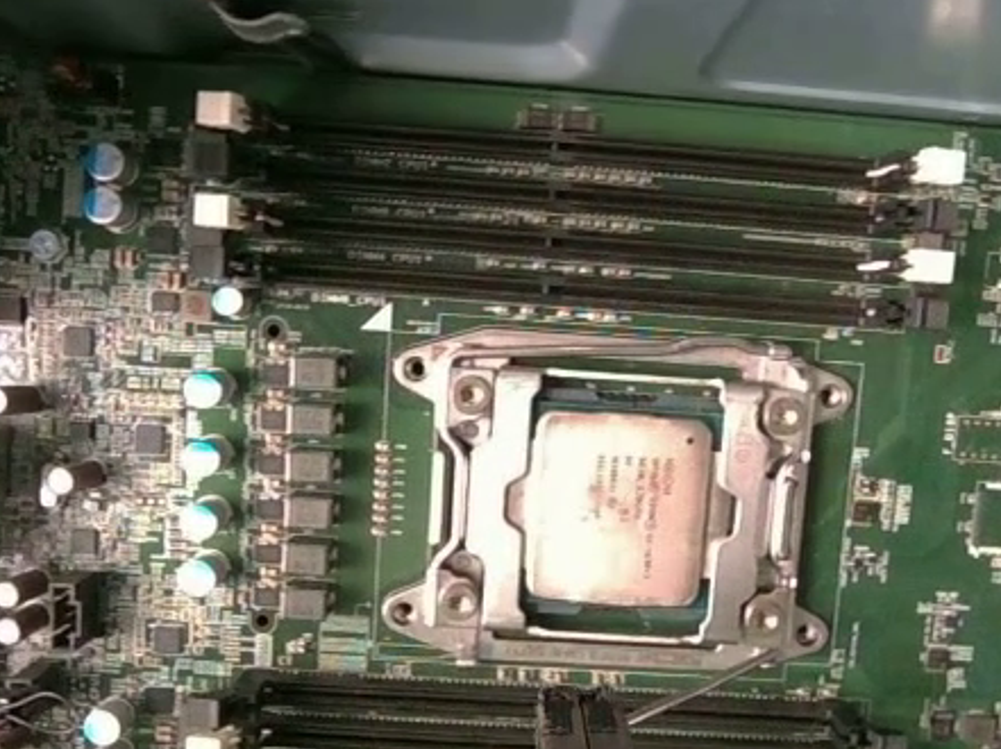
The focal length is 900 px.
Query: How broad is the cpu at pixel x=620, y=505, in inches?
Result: Around 1.7 inches across.
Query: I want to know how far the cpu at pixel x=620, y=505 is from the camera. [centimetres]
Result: Looks like 20.3 centimetres.
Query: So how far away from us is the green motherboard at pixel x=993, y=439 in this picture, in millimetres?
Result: 212 millimetres or so.
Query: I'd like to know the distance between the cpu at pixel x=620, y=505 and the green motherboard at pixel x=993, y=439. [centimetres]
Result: Close to 9.1 centimetres.
